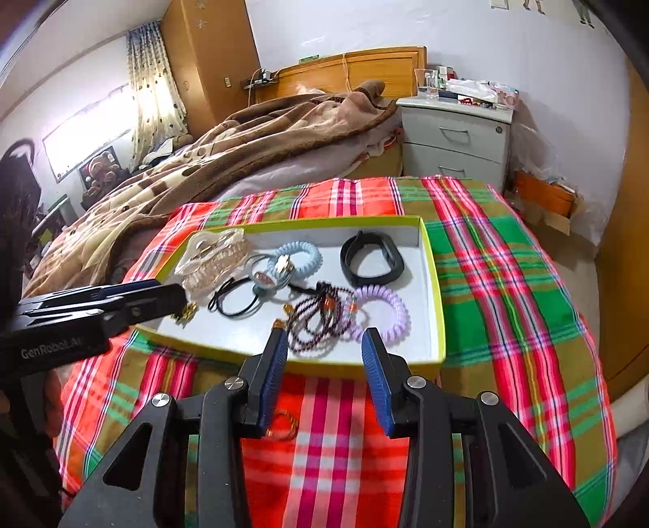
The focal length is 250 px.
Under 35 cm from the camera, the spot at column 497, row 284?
Yes
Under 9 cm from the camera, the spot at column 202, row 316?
No
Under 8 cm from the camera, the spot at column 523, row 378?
No
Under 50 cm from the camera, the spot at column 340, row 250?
Yes
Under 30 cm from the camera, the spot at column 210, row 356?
Yes
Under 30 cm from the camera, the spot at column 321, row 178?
No
